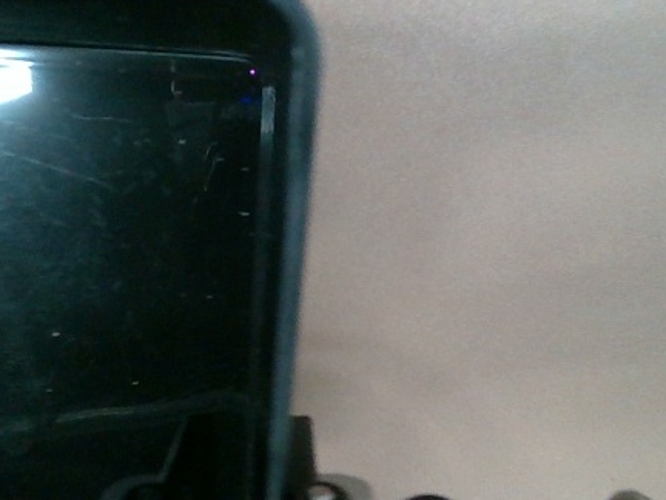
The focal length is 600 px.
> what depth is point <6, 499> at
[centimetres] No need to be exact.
21
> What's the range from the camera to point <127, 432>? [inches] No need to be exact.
8
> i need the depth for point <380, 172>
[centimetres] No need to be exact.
20
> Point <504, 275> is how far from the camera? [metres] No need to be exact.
0.21
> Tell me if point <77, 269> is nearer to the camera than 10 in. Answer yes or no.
Yes
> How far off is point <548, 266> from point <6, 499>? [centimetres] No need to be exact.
21
